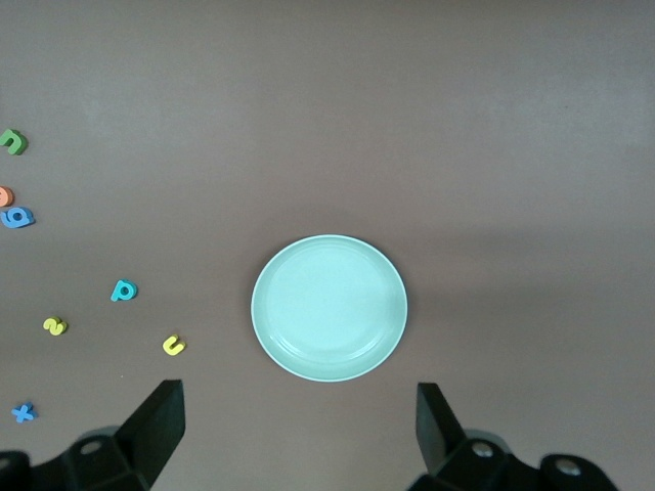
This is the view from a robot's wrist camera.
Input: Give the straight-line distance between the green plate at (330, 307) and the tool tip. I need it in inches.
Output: 14.2 inches
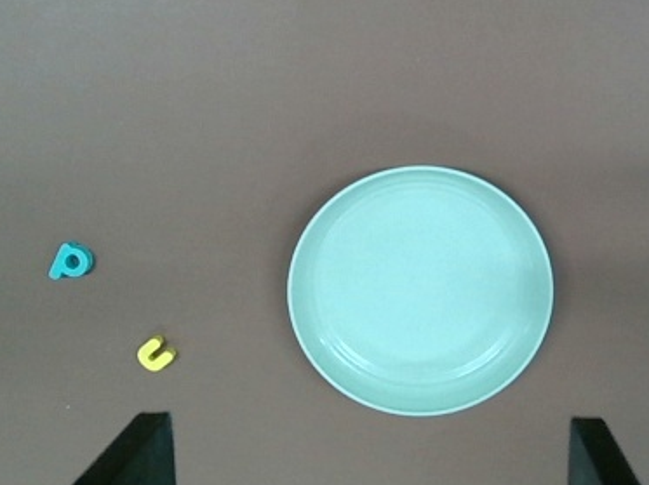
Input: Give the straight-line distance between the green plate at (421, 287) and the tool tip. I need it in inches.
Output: 14.1 inches
